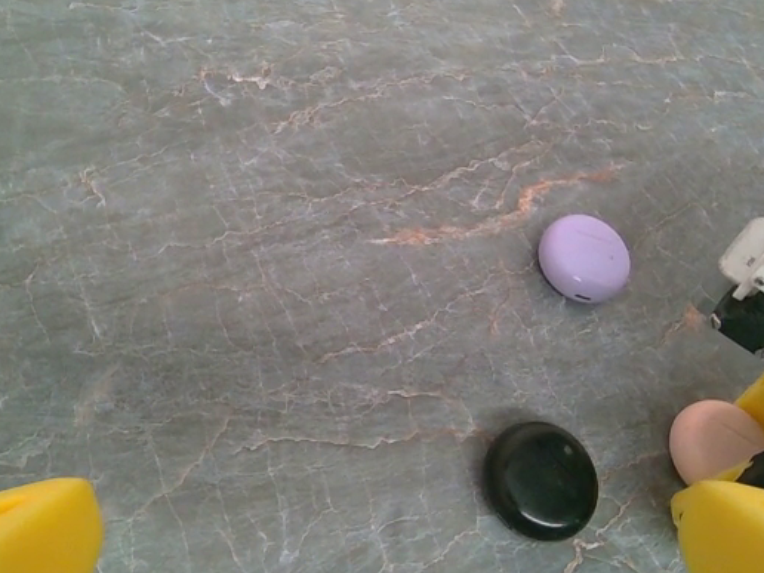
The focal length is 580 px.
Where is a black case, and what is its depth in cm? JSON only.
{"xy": [541, 480], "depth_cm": 23.7}
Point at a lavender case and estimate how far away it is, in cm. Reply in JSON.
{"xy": [582, 256], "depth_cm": 29.7}
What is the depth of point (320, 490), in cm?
23.3
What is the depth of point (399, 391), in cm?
26.1
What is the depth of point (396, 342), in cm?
27.1
